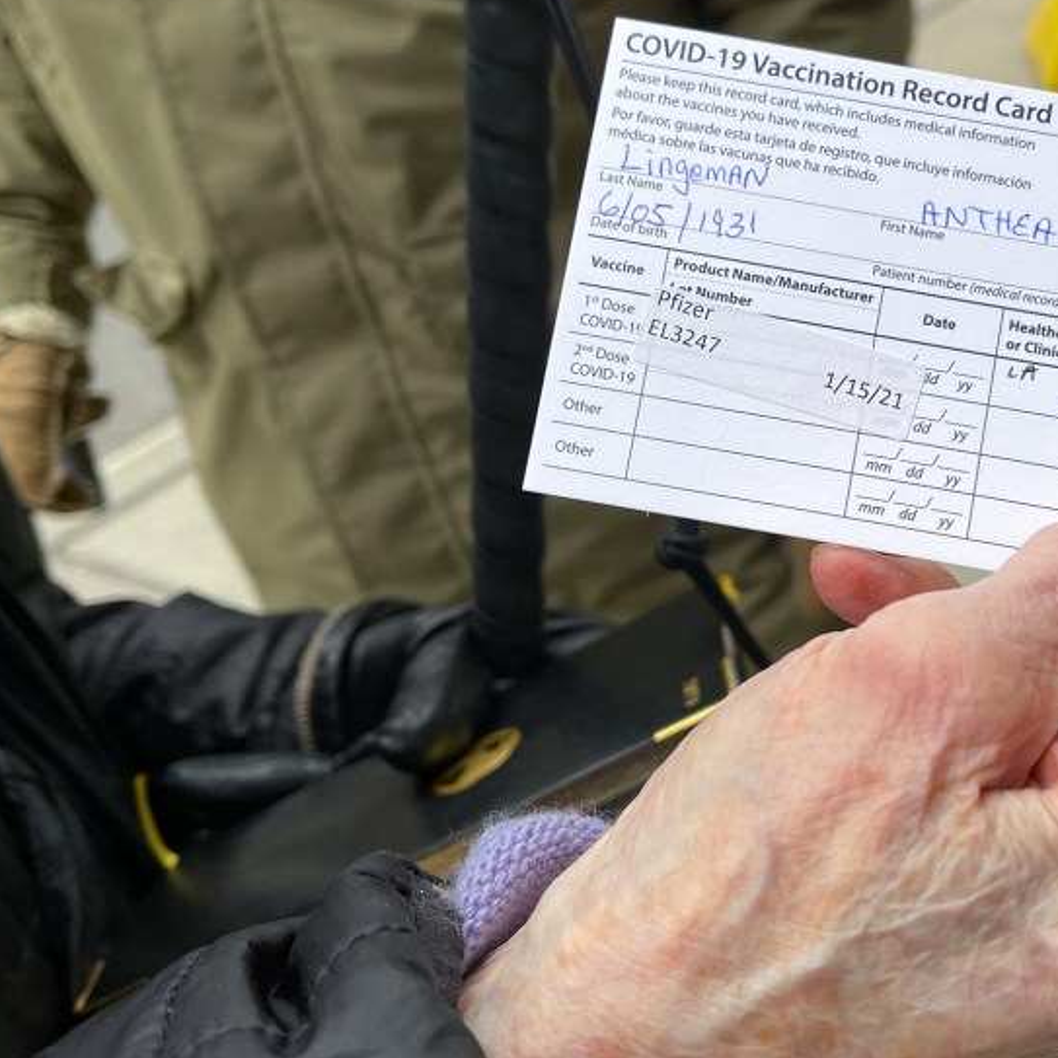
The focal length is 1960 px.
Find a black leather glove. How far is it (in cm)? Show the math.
Position in the image: (357, 712)
Edge pixels: (152, 811), (601, 620)
Size in the image = sqrt((601 - 152)^2 + (811 - 620)^2) = 488 px
Physical size: about 10.2 cm
Distance from the camera = focal length * physical size / size in the image = 1960 * 10.2 / 488 = 41.0 cm
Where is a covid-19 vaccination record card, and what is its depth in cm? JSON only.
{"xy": [885, 302], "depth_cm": 30.5}
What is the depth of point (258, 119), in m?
0.494
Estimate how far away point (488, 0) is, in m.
0.340
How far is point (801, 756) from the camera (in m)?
0.267
